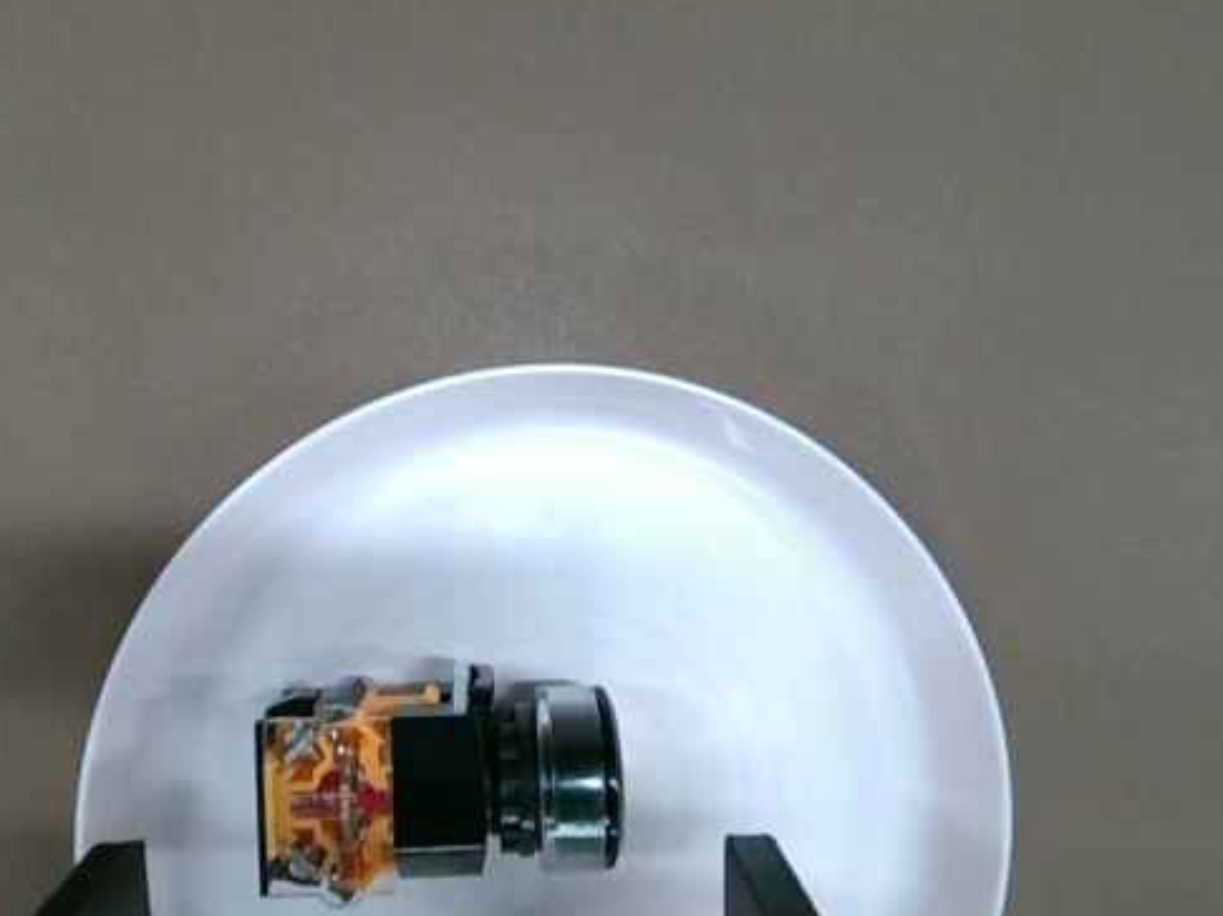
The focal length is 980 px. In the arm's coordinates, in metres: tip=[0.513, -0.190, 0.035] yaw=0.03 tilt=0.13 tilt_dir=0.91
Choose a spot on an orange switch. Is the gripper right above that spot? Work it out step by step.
Orange switch: at (437, 791)
Where the gripper would land: (432, 826)
Gap right in the image ≈ 0.001 m
Gap up in the image ≈ 0.007 m
Image right, in the arm's axes = (cos(yaw), sin(yaw)) = (cos(0.03), sin(0.03)) = (1.000, 0.030)
Image up, in the arm's axes = (-sin(yaw), cos(yaw)) = (-0.030, 1.000)
Move = gap right × image right + gap up × image up = 0.001 × (1.000, 0.030) + 0.007 × (-0.030, 1.000) = (0.001, 0.007) m
Target = tip + move = (0.513, -0.190) + (0.001, 0.007) = (0.514, -0.183) m
Distance to move = √(0.001² + 0.007²) = 0.007 m
Lined up (within 0.02 m)? 0.007 < 0.02, so yes
